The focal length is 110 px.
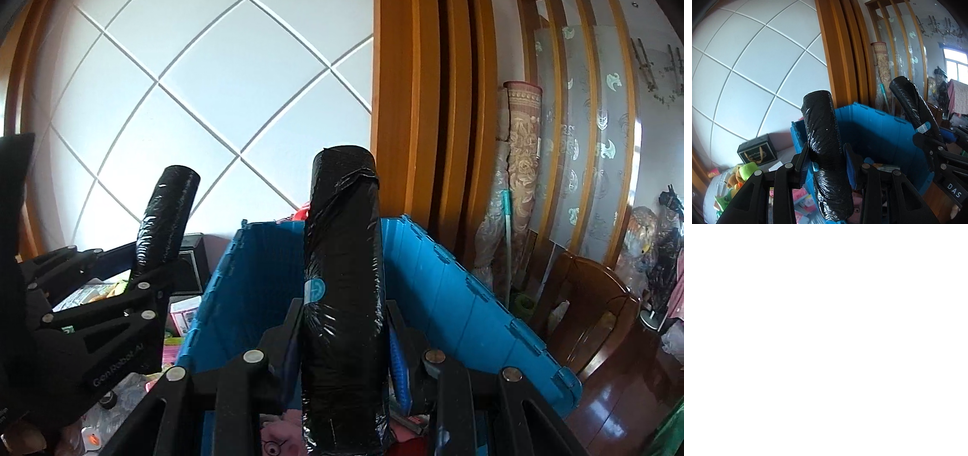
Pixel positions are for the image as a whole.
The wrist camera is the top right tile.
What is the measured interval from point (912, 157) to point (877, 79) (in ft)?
3.065

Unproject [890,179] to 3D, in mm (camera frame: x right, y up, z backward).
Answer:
(47, -47, -60)

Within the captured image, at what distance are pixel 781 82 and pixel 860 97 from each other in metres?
0.701

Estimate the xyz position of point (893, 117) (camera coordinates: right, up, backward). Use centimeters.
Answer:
(28.1, 0.0, -39.7)

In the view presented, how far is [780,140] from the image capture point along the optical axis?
0.808 meters

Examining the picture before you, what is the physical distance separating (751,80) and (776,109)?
29.6cm

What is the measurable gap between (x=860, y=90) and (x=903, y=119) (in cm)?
62.0

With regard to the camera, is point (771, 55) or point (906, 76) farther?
point (906, 76)

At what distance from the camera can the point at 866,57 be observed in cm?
85.4

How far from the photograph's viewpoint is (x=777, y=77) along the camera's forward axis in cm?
67.5

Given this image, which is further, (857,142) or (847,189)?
(857,142)

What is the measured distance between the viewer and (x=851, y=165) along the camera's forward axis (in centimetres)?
8.0

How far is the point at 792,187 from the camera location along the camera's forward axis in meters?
0.063

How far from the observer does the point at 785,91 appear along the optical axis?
735 mm

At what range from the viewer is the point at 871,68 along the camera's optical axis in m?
0.913

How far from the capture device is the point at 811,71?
0.789 metres

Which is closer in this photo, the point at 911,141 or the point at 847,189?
the point at 847,189
